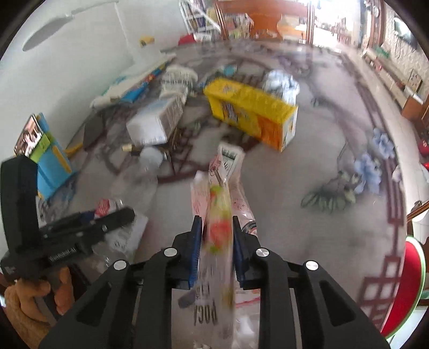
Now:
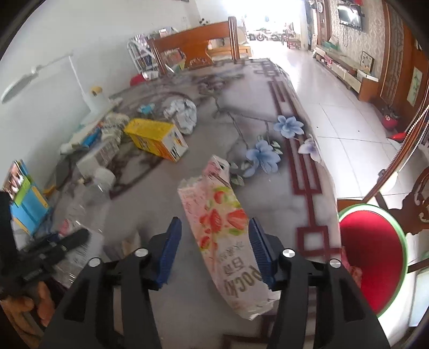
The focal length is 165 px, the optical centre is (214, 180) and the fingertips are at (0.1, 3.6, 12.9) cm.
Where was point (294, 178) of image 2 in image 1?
[389, 205]
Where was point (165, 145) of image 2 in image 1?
[282, 130]
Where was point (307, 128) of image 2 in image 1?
[395, 152]
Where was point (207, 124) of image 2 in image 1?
[308, 113]
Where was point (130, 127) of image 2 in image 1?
[215, 89]
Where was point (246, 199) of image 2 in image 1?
[356, 219]
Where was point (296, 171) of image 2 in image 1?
[391, 198]
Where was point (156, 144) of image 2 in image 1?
[265, 124]
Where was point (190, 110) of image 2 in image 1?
[294, 90]
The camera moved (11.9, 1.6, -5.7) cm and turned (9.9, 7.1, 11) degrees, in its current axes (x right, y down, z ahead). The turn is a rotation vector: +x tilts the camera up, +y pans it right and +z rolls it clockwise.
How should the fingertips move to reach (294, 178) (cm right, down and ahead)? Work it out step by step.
Same point in image 1: (389, 205)
Lens distortion: too large to triangulate
Depth: about 20.7 cm
Right of the camera: about 10.9 cm
Down from the camera: about -0.4 cm
From the fingertips = (right, down, depth) - fingertips = (10.9, -0.4, 20.7) - (0.1, 3.6, 12.9) = (10.8, -4.0, 7.8) cm
Between the fingers? no
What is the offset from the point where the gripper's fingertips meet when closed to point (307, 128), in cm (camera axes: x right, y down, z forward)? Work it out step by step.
Same point in image 1: (395, 152)
Lens distortion: too large to triangulate
Depth: about 25.3 cm
Right of the camera: about 16.6 cm
Down from the camera: about -9.4 cm
From the fingertips = (right, down, depth) - fingertips = (16.6, -9.4, 25.3) - (0.1, 3.6, 12.9) = (16.5, -13.0, 12.4) cm
Between the fingers? no
